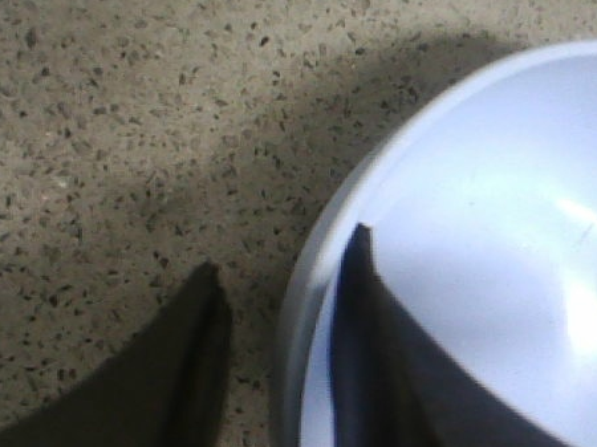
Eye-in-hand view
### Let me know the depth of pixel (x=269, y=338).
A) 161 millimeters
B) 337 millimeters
A)

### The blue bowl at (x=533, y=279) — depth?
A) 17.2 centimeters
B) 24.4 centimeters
A)

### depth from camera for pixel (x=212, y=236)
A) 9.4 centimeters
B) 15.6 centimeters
B)

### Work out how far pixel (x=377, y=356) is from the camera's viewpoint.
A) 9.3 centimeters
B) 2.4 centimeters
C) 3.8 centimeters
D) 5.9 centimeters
A)

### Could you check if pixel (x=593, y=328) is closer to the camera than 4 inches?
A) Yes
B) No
B)

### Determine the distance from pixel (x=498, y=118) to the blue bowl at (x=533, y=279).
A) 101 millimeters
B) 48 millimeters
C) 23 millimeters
B)

